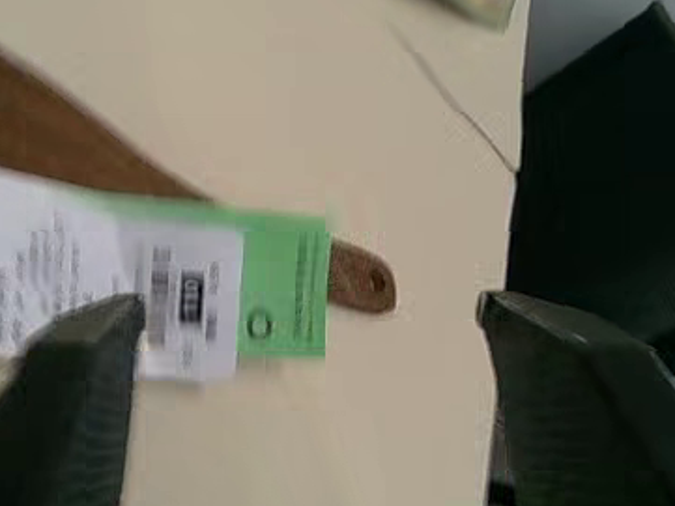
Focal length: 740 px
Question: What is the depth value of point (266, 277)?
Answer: About 235 mm.

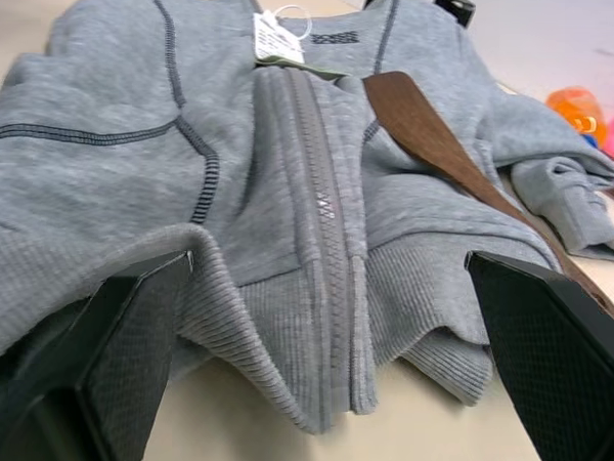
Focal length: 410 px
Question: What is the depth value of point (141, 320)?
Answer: About 70 mm.

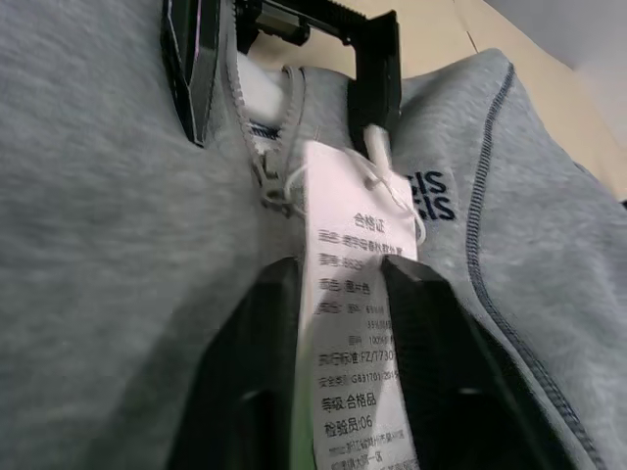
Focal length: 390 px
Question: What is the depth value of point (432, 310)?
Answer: About 72 mm.

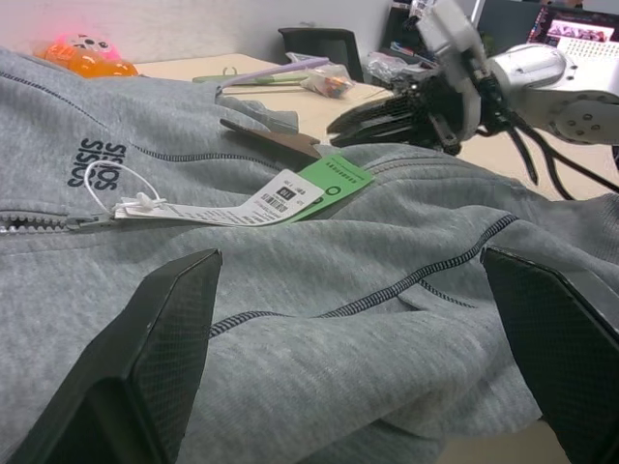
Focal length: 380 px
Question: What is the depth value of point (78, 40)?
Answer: About 561 mm.

